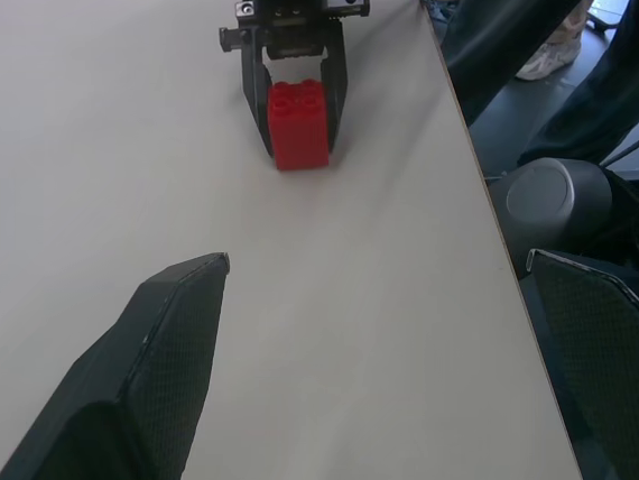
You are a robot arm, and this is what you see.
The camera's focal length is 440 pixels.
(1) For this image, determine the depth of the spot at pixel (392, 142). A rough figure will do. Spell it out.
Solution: Twenty-five centimetres
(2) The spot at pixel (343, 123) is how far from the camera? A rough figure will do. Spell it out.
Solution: Twenty-six centimetres
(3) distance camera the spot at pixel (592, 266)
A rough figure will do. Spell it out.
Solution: Eight centimetres
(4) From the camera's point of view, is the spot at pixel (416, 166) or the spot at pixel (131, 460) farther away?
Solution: The spot at pixel (416, 166)
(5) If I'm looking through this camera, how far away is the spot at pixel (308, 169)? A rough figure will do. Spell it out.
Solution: Twenty-five centimetres
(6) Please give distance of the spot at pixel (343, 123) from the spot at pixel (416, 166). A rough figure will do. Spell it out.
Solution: Five centimetres
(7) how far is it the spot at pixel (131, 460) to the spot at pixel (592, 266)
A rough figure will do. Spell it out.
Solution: Eight centimetres
